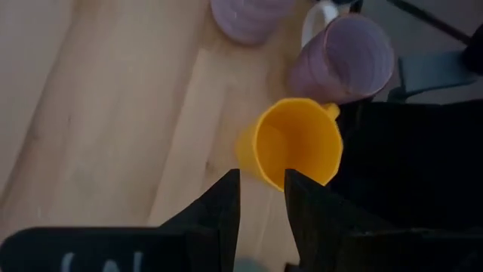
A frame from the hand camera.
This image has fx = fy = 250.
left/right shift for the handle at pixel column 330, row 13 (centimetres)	right by 8.3
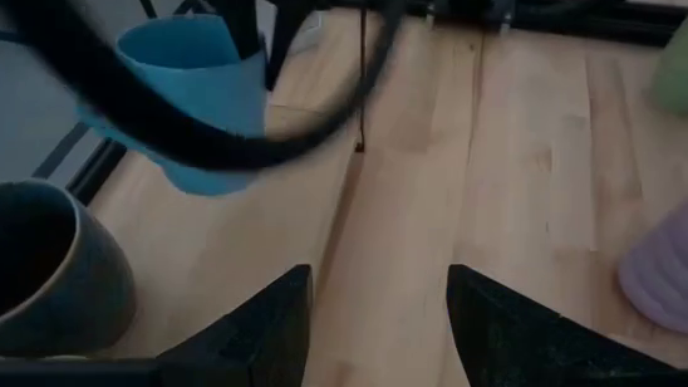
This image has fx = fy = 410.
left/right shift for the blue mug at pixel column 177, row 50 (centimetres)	left by 12.6
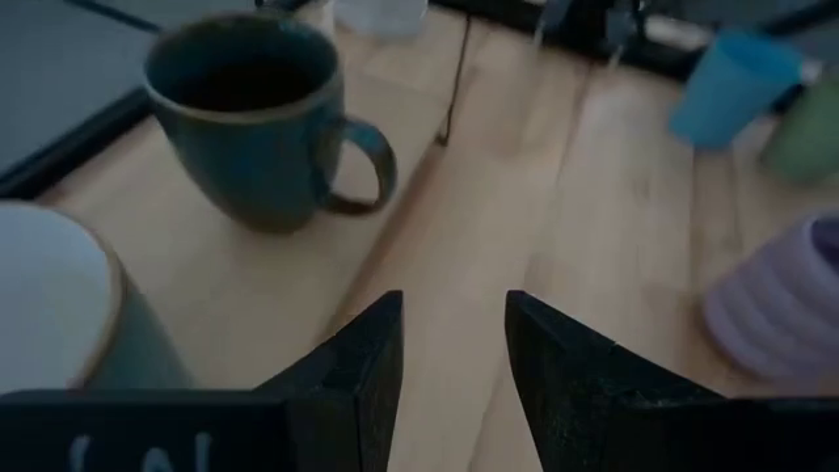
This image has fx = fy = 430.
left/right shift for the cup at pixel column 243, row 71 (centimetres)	left by 11.9
